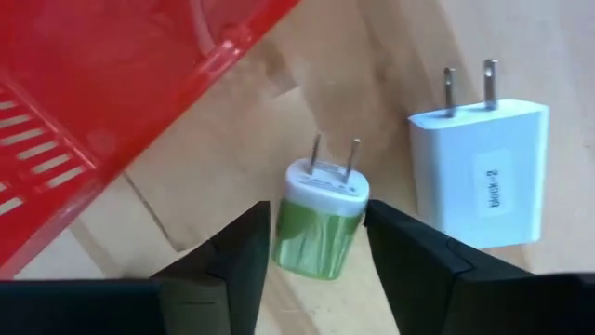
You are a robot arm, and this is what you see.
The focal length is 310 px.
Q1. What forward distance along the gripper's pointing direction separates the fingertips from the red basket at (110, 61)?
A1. 0.032 metres.

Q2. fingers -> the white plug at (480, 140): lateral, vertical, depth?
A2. 0.048 metres right, 0.030 metres up and 0.002 metres back.

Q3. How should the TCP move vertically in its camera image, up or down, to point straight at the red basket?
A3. Up.

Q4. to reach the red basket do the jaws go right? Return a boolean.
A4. False

